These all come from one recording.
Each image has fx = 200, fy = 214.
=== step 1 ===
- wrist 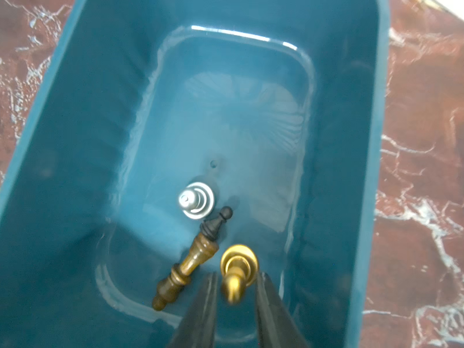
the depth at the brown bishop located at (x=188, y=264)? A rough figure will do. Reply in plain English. Seen from the camera, the brown bishop located at (x=188, y=264) lies at a depth of 132 mm.
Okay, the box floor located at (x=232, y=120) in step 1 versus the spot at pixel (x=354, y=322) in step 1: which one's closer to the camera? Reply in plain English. Checking the box floor located at (x=232, y=120) in step 1 against the spot at pixel (x=354, y=322) in step 1, the one with less depth is the spot at pixel (x=354, y=322) in step 1.
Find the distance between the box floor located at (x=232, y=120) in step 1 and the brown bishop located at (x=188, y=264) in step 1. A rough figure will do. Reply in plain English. The distance of the box floor located at (x=232, y=120) in step 1 from the brown bishop located at (x=188, y=264) in step 1 is about 104 mm.
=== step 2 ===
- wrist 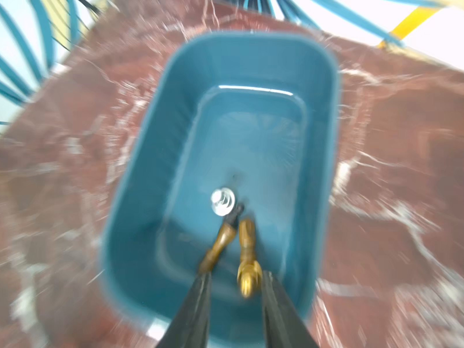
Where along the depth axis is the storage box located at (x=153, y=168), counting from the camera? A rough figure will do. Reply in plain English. The storage box located at (x=153, y=168) lies at roughly 197 mm from the camera.
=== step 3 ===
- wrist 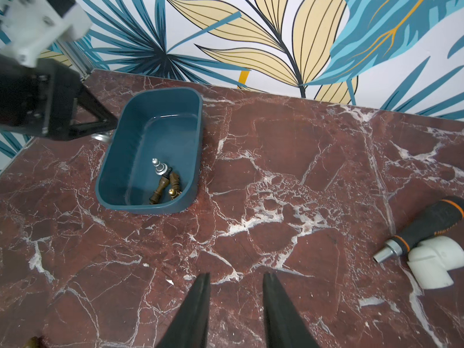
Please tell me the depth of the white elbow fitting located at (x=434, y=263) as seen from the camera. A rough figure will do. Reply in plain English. The camera is separated from the white elbow fitting located at (x=434, y=263) by 248 mm.
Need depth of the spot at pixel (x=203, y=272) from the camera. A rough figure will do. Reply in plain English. The picture puts the spot at pixel (x=203, y=272) at a depth of 306 mm.
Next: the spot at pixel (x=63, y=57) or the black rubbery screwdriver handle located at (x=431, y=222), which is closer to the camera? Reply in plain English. Of the black rubbery screwdriver handle located at (x=431, y=222) and the spot at pixel (x=63, y=57), the one nearer the lens is the black rubbery screwdriver handle located at (x=431, y=222).
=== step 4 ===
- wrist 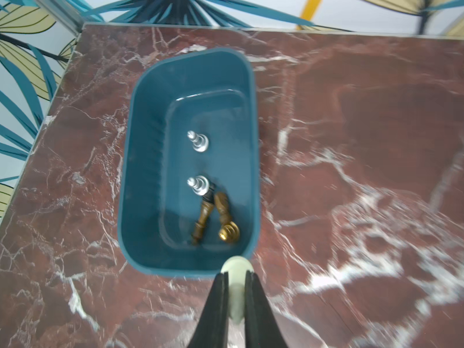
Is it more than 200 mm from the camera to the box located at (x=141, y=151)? Yes.
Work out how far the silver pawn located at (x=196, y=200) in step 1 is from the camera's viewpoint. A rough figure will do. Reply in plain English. Measured from the camera, the silver pawn located at (x=196, y=200) in step 1 is 135 mm away.
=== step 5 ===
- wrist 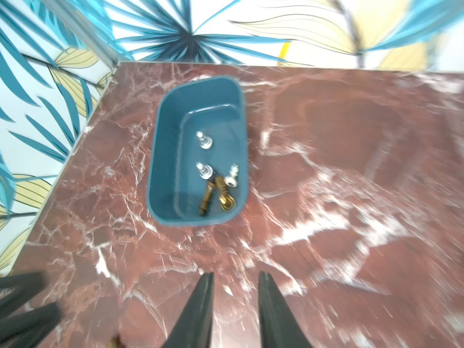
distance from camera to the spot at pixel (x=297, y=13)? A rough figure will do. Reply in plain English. The spot at pixel (x=297, y=13) lies at roughly 334 mm from the camera.
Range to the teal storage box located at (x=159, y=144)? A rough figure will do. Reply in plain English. From where the picture was taken, the teal storage box located at (x=159, y=144) is about 357 mm away.
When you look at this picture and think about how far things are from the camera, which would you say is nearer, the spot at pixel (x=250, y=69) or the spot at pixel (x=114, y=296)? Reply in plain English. Of the spot at pixel (x=250, y=69) and the spot at pixel (x=114, y=296), the camera is closer to the spot at pixel (x=114, y=296).
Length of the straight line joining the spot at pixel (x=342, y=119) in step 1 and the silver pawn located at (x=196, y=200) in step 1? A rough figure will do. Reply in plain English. From the spot at pixel (x=342, y=119) in step 1 to the silver pawn located at (x=196, y=200) in step 1 it is 104 mm.
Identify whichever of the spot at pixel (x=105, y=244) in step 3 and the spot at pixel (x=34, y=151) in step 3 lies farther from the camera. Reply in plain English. Between the spot at pixel (x=105, y=244) in step 3 and the spot at pixel (x=34, y=151) in step 3, the object deeper in the scene is the spot at pixel (x=34, y=151) in step 3.
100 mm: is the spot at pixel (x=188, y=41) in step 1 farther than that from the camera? Yes.
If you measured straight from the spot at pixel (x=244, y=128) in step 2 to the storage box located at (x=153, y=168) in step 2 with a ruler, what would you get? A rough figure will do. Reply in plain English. Straight-line distance, the spot at pixel (x=244, y=128) in step 2 to the storage box located at (x=153, y=168) in step 2: 109 mm.
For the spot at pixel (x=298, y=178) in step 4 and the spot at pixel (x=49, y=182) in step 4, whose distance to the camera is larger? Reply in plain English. Of the spot at pixel (x=298, y=178) in step 4 and the spot at pixel (x=49, y=182) in step 4, the one sitting further away is the spot at pixel (x=49, y=182) in step 4.
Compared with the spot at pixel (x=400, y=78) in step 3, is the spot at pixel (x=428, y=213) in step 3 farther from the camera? No.
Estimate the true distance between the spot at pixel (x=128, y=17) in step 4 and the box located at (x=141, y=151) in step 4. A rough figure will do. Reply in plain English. The distance separating the spot at pixel (x=128, y=17) in step 4 and the box located at (x=141, y=151) in step 4 is roughly 320 mm.
